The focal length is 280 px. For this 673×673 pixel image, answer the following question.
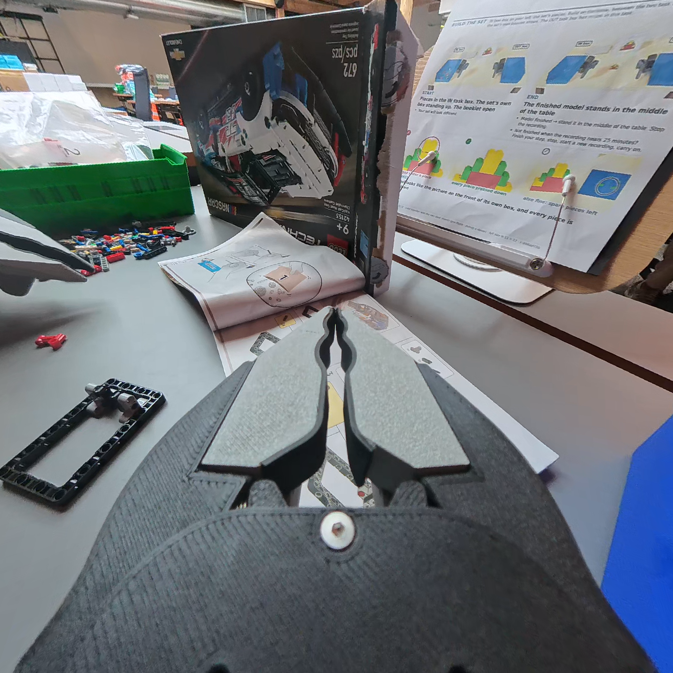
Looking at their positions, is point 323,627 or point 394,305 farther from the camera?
point 394,305

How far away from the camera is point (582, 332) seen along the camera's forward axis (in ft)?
1.07

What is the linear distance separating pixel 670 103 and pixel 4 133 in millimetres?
883

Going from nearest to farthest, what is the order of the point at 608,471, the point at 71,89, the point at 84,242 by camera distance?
the point at 608,471
the point at 84,242
the point at 71,89

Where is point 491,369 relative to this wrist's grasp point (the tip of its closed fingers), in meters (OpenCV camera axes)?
(0.152, 0.046, 0.124)

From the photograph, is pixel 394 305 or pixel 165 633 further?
pixel 394 305

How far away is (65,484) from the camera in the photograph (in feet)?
0.59

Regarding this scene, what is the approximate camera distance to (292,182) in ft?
1.33

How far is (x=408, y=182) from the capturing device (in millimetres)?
391

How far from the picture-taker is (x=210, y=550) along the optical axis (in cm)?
4.7

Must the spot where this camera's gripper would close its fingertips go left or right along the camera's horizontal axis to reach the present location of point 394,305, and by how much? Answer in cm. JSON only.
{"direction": "right", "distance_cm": 7.4}

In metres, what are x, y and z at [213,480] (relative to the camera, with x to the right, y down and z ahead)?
(-0.027, 0.031, 0.062)

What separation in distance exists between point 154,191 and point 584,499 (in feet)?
2.38

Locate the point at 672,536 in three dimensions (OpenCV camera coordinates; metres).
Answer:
(0.144, 0.086, 0.121)

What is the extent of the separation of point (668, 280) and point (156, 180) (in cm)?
226.1

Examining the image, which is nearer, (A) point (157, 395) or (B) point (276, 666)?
(B) point (276, 666)

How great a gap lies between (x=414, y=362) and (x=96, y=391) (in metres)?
0.24

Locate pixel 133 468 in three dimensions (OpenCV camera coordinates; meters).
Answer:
(-0.141, 0.091, 0.195)

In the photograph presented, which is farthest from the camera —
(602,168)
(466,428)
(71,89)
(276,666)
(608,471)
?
(71,89)

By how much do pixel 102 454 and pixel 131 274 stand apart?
293 mm

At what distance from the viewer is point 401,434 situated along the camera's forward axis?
0.07 meters

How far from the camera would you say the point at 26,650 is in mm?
131

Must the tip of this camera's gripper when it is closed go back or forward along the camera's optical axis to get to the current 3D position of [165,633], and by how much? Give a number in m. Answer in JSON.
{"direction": "back", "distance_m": 0.114}

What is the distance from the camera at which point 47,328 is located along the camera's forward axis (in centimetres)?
30.4

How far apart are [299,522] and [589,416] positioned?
0.957ft

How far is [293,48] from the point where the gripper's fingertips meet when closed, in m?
0.34

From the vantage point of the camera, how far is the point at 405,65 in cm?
21.9
